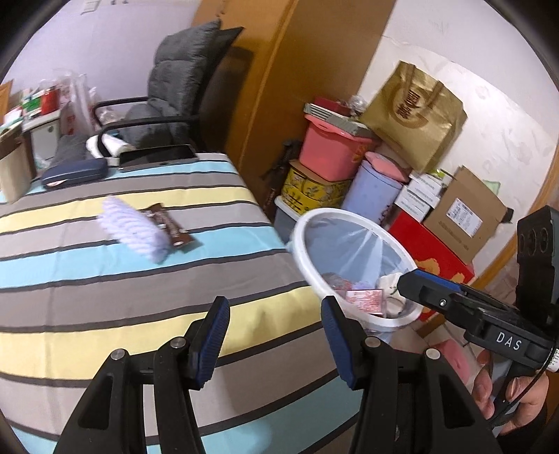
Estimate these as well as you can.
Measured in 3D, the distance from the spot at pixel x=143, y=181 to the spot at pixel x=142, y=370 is 13 in.
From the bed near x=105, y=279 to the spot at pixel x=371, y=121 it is 32 in.
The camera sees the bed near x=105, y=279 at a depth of 6 in.
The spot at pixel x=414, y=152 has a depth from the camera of 21 in.
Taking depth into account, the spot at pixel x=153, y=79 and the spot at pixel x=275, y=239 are 29 in apart.
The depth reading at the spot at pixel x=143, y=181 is 11 in.
